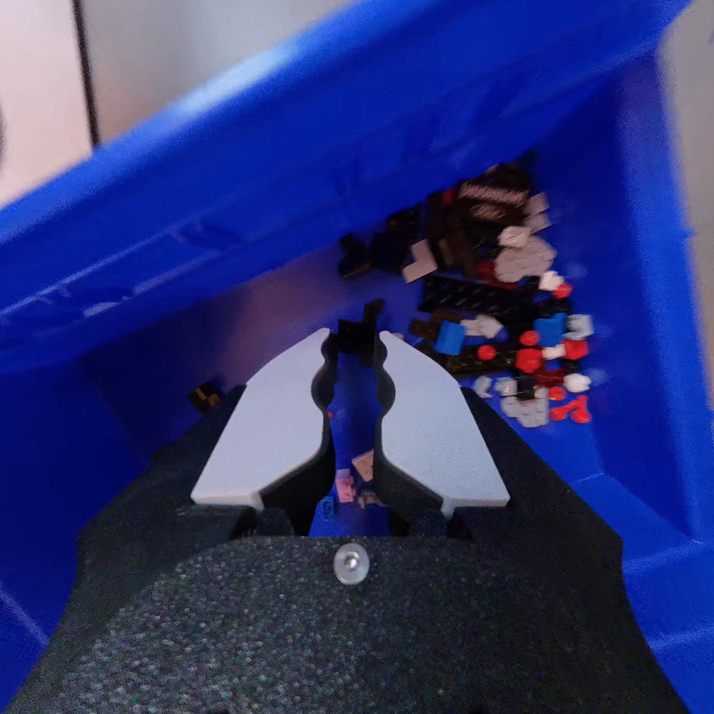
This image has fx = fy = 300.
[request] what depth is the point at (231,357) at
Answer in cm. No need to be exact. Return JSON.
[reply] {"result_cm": 17}
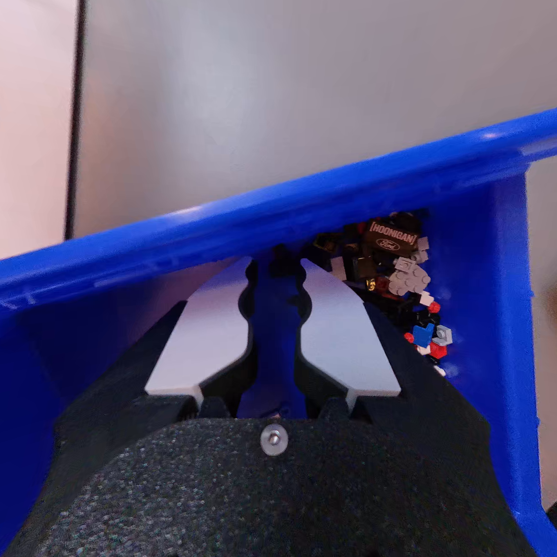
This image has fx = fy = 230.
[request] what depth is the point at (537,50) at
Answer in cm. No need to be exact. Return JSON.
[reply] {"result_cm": 14}
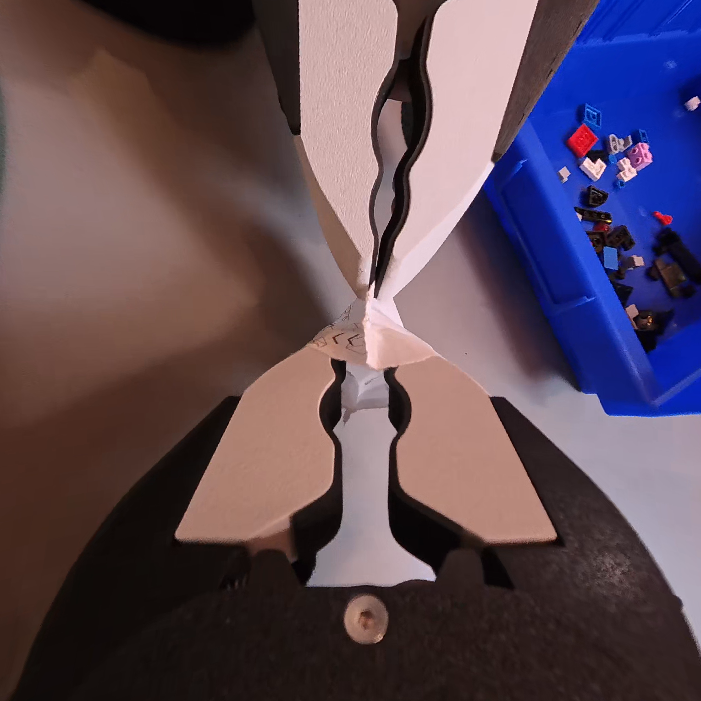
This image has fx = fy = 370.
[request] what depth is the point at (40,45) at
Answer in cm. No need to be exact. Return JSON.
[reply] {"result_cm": 18}
